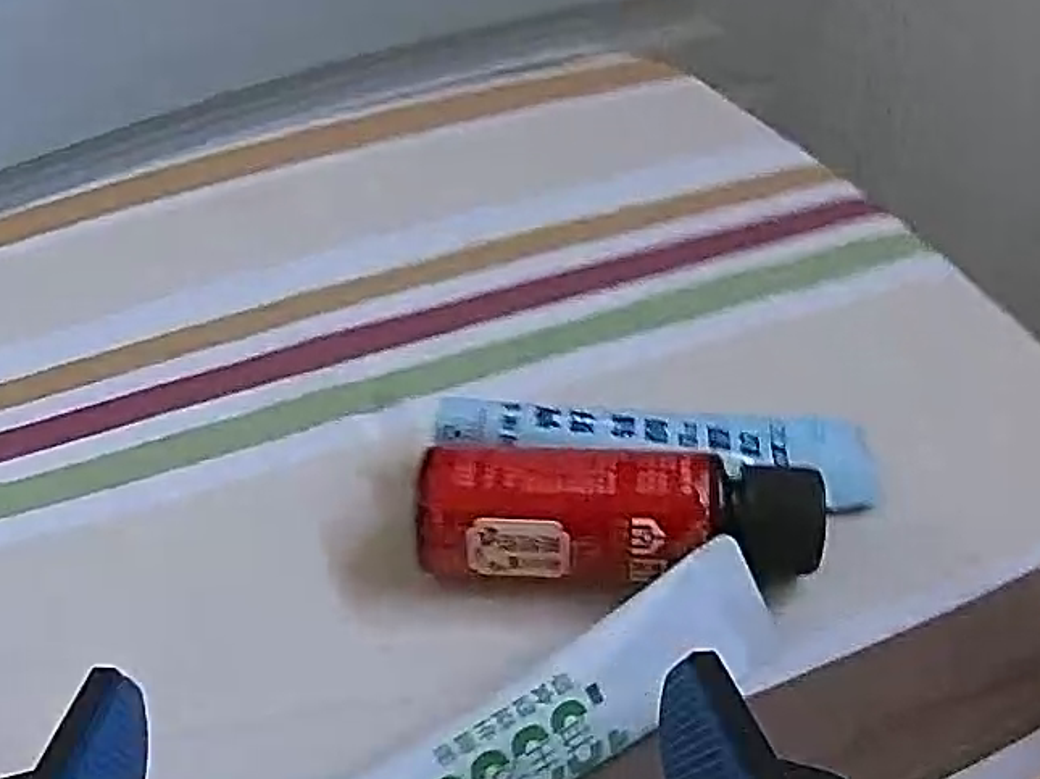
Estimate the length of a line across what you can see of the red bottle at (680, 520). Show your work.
Physical size ≈ 7.2 cm
Endpoints: (416, 514), (824, 524)
Apparent size = √((824 − 416)² + (524 − 514)²) = 408 px
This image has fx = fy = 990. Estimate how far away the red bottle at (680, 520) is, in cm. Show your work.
Depth = focal length × physical size / apparent size = 990 × 7.2 / 408 = 17.5 cm
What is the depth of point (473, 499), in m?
0.169
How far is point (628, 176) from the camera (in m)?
0.279
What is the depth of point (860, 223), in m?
0.247
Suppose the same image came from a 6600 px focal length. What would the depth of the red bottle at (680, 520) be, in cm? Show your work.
Depth = focal length × physical size / apparent size = 6600 × 7.2 / 408 = 116.5 cm
